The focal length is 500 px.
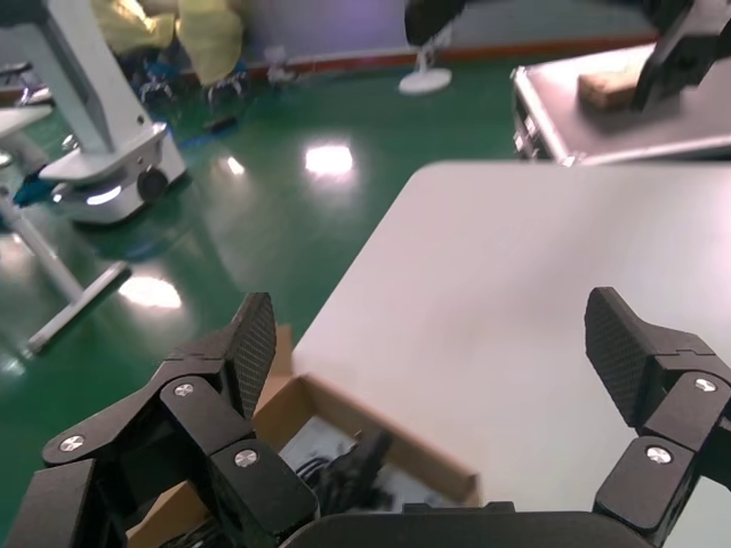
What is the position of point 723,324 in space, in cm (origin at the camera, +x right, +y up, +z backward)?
(32.2, -4.6, -42.3)

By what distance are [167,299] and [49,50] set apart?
3.466ft

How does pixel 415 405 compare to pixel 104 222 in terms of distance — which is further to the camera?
pixel 104 222

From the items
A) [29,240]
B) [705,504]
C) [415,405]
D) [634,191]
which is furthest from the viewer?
[29,240]

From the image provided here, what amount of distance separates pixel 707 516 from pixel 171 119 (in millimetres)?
3140

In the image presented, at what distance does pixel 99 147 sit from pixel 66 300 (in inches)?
28.13

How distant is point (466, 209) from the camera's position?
2.099 ft

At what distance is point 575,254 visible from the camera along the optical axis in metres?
0.535

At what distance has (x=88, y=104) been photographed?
79.80 inches

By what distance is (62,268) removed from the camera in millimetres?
1664

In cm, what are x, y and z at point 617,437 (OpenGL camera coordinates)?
(19.5, -12.7, -36.9)

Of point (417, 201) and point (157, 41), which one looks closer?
point (417, 201)

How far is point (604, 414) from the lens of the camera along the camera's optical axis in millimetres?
385

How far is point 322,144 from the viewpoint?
96.10 inches

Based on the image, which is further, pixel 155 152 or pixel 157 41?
pixel 157 41

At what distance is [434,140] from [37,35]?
1.595 meters

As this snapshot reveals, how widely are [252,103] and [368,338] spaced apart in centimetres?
277.4

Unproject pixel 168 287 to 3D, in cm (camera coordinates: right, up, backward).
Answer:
(-66.7, -4.5, -173.5)

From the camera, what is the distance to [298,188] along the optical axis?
2.145 m

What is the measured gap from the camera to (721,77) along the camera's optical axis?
133.6cm

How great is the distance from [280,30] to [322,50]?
292mm

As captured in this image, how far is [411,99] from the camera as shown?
9.012ft

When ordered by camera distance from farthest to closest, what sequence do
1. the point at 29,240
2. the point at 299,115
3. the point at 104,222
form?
the point at 299,115 → the point at 104,222 → the point at 29,240
